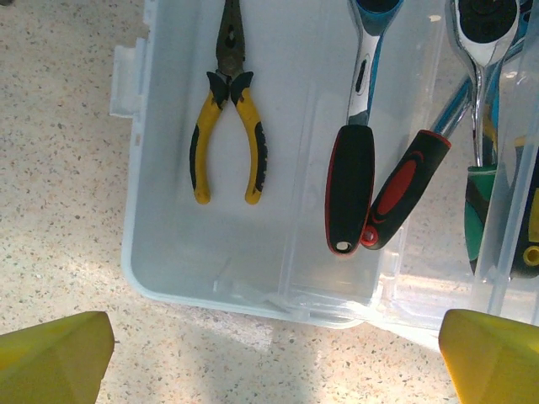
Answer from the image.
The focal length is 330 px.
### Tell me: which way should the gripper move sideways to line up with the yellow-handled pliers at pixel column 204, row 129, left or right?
left

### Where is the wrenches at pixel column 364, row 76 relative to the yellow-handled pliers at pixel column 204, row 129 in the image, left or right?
right

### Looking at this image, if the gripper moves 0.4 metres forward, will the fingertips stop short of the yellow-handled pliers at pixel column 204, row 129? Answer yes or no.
no

